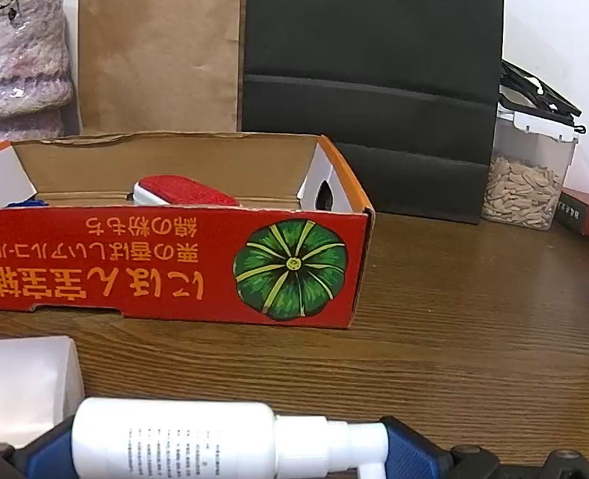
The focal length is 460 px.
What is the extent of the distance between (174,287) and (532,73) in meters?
0.52

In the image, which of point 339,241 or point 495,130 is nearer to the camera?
point 339,241

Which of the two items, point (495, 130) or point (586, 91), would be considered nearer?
point (495, 130)

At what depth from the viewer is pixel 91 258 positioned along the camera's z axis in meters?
0.23

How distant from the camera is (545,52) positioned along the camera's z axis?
0.50 m

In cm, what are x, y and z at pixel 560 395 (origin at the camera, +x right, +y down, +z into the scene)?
(15.2, 7.9, 21.5)

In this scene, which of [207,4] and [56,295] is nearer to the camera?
[56,295]

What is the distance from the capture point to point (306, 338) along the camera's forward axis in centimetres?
24.7

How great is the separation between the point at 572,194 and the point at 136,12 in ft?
1.81

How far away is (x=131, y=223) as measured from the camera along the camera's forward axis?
0.22 meters

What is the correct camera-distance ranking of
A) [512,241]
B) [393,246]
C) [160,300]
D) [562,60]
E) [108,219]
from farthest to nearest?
[562,60]
[512,241]
[393,246]
[160,300]
[108,219]

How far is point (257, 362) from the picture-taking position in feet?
0.74

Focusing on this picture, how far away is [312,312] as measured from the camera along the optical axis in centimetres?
25.1

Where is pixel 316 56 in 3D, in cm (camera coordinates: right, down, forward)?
(2.5, -17.7, 41.9)

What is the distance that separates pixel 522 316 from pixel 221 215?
216 mm

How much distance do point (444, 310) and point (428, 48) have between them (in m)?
0.26

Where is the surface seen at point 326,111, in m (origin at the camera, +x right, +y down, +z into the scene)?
(0.032, -0.125, 0.436)

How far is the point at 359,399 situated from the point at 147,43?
43.2cm

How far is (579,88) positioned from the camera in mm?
510

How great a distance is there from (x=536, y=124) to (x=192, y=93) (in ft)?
1.18

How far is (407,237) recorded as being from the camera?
404mm

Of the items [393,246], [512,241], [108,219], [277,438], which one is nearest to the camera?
[277,438]

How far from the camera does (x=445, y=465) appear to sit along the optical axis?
0.298 feet
